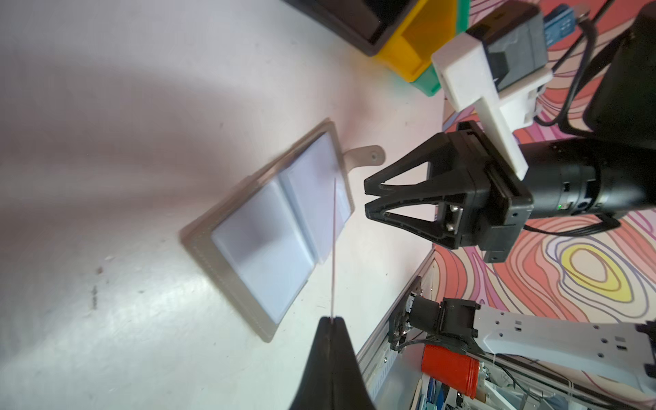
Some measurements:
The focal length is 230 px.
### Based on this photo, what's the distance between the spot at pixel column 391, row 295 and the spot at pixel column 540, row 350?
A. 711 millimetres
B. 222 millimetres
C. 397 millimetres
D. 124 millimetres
B.

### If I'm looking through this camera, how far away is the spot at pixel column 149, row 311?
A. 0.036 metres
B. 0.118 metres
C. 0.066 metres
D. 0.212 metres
B.

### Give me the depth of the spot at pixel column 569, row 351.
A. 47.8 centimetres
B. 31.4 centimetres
B.

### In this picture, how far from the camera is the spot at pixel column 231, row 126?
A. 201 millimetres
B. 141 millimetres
B.

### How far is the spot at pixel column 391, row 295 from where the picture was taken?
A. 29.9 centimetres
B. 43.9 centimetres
B.

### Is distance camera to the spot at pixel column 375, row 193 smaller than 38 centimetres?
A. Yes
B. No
A.

